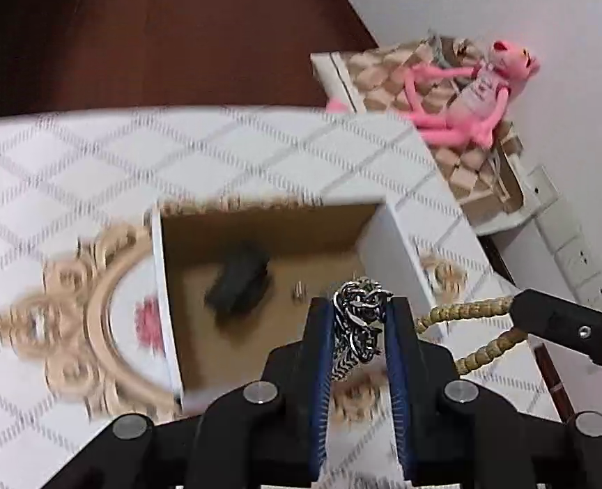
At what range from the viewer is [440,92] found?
933mm

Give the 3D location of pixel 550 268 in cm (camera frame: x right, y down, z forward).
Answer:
(52.5, 6.3, 80.0)

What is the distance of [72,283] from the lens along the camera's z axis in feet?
1.00

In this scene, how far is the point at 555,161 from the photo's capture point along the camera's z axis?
0.75 m

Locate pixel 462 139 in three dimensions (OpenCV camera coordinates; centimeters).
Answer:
(34.9, -22.5, 86.1)

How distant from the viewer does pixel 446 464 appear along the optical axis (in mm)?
65

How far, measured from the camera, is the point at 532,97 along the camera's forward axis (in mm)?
771

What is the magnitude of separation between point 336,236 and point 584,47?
671 millimetres

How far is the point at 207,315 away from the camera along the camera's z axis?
32.1cm

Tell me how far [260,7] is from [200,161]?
1270 mm

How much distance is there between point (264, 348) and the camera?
321mm

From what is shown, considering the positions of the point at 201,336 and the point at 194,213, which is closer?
the point at 194,213

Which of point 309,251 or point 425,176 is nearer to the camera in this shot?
point 309,251

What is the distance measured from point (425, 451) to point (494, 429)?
1.3cm

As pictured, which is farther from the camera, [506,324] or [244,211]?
[506,324]

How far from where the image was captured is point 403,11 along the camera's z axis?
3.717 feet

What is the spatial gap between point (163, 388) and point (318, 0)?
1.67 metres
